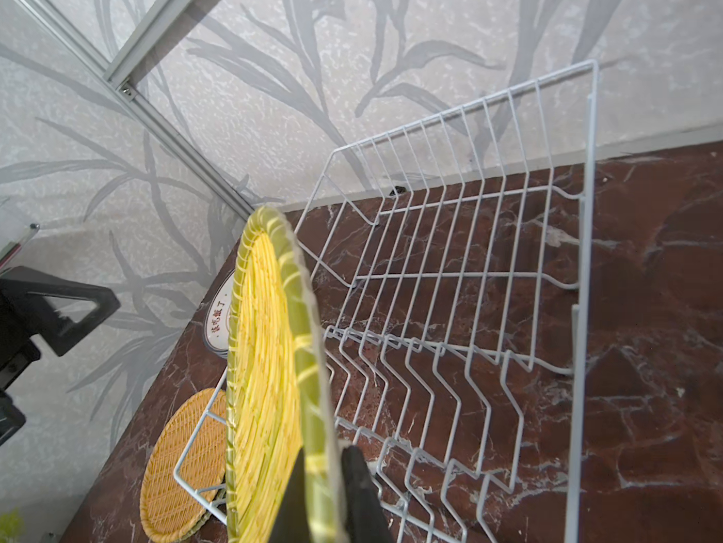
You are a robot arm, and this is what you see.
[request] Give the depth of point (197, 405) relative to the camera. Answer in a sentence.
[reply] Point (197, 405) has a depth from the camera of 52.1 centimetres.
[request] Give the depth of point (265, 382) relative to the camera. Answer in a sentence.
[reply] Point (265, 382) has a depth from the camera of 15.9 centimetres.
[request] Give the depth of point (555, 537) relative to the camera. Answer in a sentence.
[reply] Point (555, 537) has a depth from the camera of 27.1 centimetres.
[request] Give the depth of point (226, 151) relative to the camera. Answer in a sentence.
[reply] Point (226, 151) has a depth from the camera of 74.0 centimetres.
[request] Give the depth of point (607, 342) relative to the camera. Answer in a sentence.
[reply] Point (607, 342) has a depth from the camera of 32.2 centimetres.
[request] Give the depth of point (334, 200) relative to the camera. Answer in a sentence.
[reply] Point (334, 200) has a depth from the camera of 70.8 centimetres.
